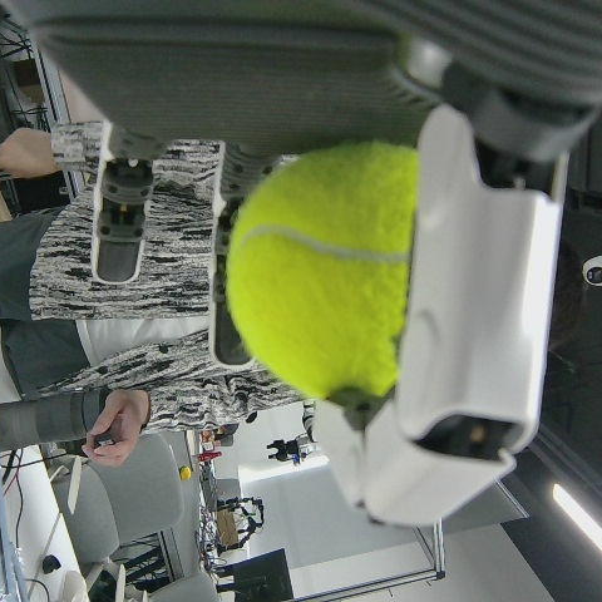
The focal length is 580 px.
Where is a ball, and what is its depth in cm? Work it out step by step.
Position in the image: (324, 266)
Edge pixels: (306, 396), (329, 148)
Span in the image = √((329 - 306)² + (396 - 148)²) = 249 px
True span ≈ 4.4 cm
Distance from the camera = focal length · true span / span in the image = 580 · 4.4 / 249 = 10.2 cm
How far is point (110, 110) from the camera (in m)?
0.09
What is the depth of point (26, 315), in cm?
120.6
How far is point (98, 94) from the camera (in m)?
0.09
